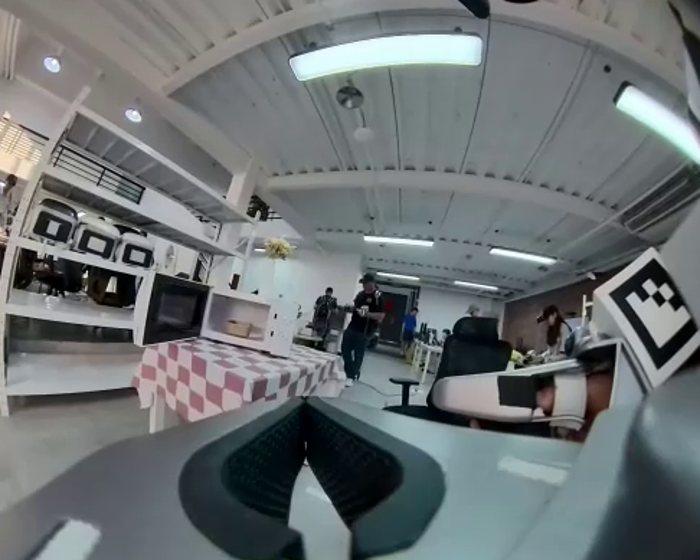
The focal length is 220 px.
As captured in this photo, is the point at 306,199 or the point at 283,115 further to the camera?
the point at 306,199

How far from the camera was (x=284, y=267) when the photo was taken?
16.271ft

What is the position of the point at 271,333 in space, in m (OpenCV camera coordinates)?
(-0.337, 0.232, 0.880)

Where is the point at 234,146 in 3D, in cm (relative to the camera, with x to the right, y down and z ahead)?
(-139.9, -175.2, 229.2)

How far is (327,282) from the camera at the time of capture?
15.650 ft

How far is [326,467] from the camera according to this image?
79 millimetres

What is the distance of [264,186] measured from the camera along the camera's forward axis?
9.884 feet

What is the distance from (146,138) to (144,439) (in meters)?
3.91

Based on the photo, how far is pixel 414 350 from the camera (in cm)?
475.3

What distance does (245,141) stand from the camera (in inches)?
90.81

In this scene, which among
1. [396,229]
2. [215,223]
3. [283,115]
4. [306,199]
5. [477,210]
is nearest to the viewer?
[283,115]

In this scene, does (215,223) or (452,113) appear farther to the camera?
(215,223)

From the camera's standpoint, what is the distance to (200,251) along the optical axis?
2121 millimetres

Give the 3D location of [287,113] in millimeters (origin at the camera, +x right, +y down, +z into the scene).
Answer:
(-573, -1747, 1895)

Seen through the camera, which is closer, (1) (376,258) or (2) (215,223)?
(2) (215,223)

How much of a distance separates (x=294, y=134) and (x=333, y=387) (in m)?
2.58

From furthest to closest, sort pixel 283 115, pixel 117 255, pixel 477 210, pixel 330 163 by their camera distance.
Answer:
pixel 477 210 > pixel 330 163 > pixel 283 115 > pixel 117 255

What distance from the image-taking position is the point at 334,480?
0.07 meters

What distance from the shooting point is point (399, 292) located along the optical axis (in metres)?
5.09

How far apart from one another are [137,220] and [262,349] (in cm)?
158.1

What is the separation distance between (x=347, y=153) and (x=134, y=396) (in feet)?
10.78

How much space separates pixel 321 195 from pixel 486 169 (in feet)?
7.64

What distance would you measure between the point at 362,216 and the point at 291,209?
1.29 m
